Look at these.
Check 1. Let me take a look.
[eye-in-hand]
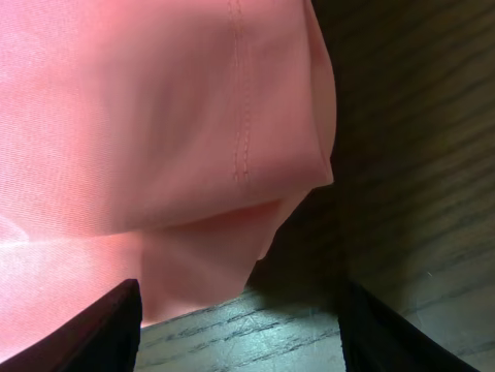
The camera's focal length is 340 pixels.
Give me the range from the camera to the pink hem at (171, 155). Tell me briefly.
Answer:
Roughly 9.4 cm from the viewpoint.
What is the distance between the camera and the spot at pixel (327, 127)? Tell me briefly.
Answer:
The camera is 8.8 cm from the spot at pixel (327, 127).
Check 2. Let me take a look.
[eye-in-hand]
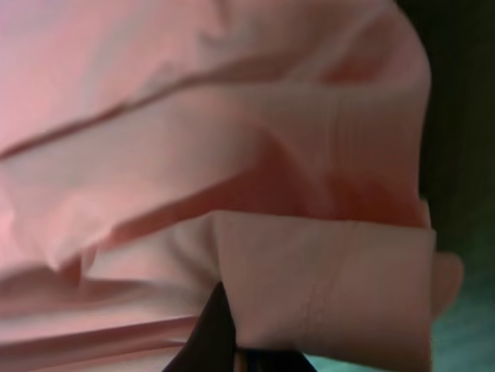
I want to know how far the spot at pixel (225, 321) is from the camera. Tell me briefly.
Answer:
7.0 cm, roughly.
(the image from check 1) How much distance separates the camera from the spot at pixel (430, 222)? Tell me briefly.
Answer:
Its depth is about 9.2 cm.
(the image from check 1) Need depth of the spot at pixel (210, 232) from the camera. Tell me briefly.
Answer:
Looks like 9.8 cm.
